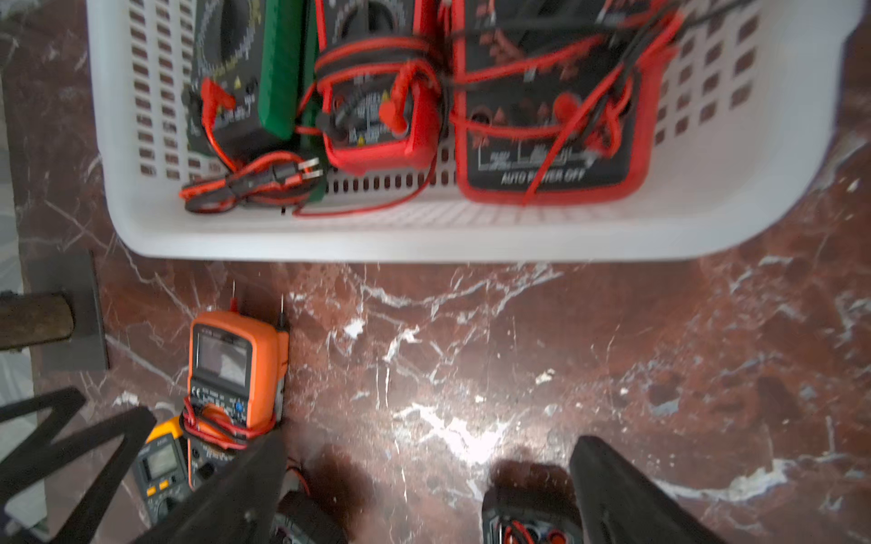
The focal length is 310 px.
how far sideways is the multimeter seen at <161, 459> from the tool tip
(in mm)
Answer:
left by 273
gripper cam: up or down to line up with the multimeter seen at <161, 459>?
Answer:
down
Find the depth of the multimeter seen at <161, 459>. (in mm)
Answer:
315
